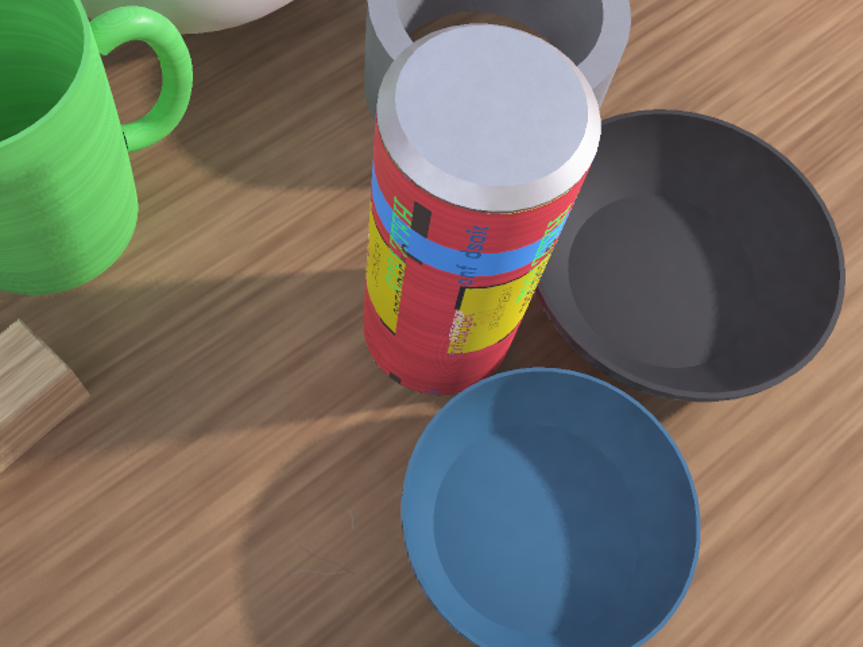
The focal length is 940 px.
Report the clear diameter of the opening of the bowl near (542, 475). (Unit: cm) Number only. 9.0
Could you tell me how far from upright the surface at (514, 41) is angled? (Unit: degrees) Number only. 90
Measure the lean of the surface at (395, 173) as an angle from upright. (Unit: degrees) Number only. 1
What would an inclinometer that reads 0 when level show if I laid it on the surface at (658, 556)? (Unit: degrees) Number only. 52
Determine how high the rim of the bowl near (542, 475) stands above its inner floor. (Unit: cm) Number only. 2.4
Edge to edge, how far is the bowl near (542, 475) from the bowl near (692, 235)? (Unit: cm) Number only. 0.4
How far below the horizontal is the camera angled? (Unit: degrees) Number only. 66
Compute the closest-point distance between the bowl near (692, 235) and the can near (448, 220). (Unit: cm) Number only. 0.4
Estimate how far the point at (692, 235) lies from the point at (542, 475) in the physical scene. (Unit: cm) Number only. 11.4
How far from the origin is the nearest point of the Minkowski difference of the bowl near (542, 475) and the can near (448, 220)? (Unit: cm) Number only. 0.5
